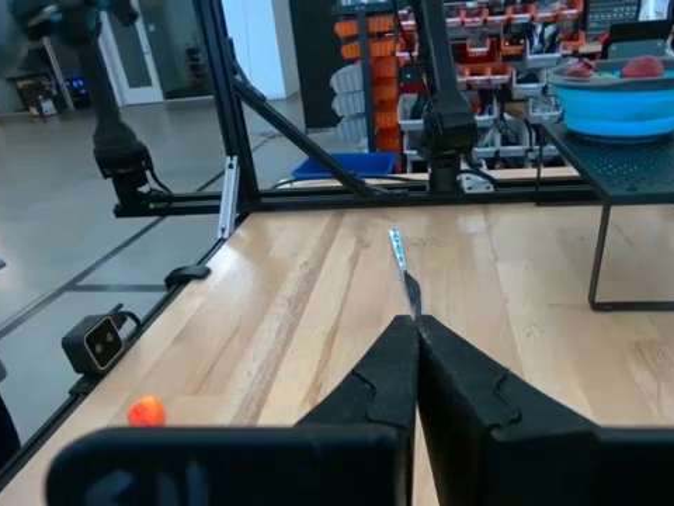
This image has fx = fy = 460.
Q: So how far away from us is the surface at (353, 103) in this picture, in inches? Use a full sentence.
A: The z-distance from the camera to the surface at (353, 103) is 107.5 in.
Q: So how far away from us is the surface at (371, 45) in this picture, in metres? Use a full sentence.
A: From where the picture was taken, the surface at (371, 45) is about 2.501 m away.
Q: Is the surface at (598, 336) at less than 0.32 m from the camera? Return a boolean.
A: false
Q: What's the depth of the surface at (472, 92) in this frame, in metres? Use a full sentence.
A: The range from the camera to the surface at (472, 92) is 2.163 m.
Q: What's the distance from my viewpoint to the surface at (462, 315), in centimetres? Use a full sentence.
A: The distance from the camera to the surface at (462, 315) is 49.5 cm.
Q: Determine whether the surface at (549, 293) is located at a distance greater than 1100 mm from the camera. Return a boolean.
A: false
